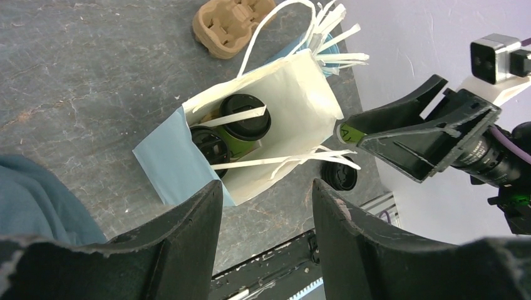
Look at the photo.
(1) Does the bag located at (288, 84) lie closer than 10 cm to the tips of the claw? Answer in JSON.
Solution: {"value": false}
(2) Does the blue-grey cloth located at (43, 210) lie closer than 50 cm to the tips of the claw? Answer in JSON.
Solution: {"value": true}
